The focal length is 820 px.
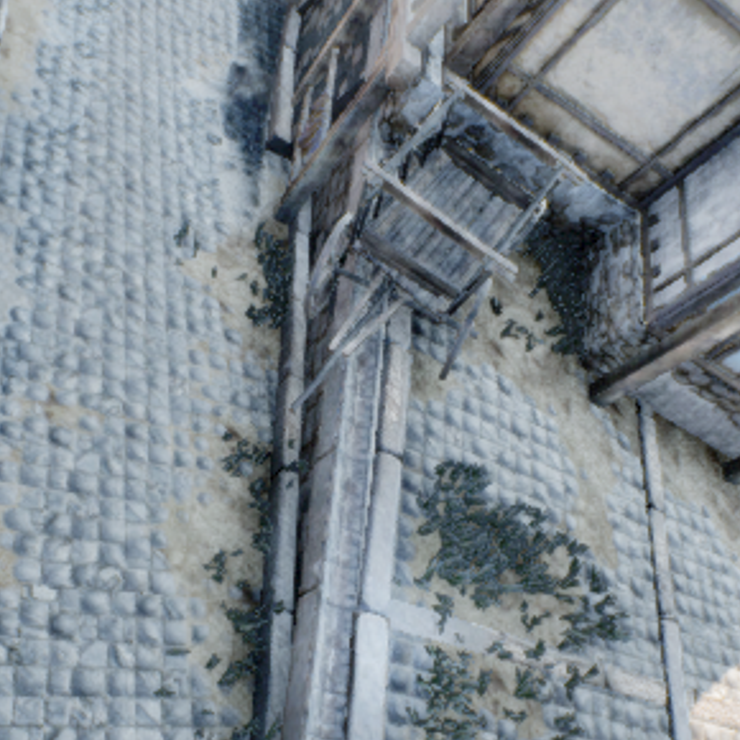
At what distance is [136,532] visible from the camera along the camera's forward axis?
7.89 m

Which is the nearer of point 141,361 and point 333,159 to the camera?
point 141,361

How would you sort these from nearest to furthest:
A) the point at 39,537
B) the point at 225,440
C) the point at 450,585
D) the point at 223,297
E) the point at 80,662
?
the point at 80,662
the point at 39,537
the point at 450,585
the point at 225,440
the point at 223,297

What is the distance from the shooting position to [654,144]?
10613 mm

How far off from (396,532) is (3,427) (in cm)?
393

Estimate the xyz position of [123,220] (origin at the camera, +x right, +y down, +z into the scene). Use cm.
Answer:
(-313, -184, 1064)

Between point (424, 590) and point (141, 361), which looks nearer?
point (424, 590)

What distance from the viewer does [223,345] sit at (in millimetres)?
10167

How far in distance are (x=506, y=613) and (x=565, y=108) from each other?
6.09m

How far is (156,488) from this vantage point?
834 cm

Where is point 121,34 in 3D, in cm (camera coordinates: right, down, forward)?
(-387, -513, 1331)

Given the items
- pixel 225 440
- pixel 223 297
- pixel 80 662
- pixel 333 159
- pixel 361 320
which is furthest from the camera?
pixel 333 159

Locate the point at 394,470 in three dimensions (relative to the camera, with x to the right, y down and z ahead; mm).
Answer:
(238, 1023, 7952)

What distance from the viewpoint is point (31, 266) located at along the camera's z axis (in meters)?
9.35

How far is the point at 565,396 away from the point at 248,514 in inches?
167

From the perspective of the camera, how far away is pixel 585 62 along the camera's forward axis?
981 centimetres

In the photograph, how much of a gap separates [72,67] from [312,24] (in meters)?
4.95

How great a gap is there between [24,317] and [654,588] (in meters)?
7.78

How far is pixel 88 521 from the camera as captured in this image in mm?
7692

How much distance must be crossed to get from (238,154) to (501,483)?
7.01m

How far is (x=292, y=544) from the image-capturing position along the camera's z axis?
27.6 feet

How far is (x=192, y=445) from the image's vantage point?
893cm

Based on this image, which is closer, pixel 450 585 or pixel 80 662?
pixel 80 662
